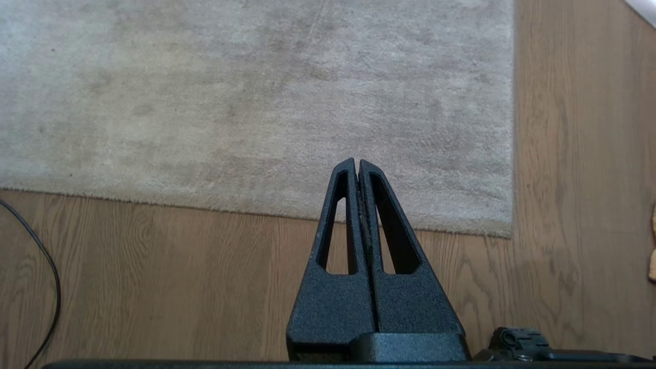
the rug at (255, 102) depth from viewpoint (cm): 73
pixel (40, 31) distance from lens (cm): 76
pixel (233, 33) depth estimate (cm): 76
direct distance the rug at (255, 102)–pixel (247, 256) (cm): 33
lens-to-pixel (370, 135) distance (cm): 71
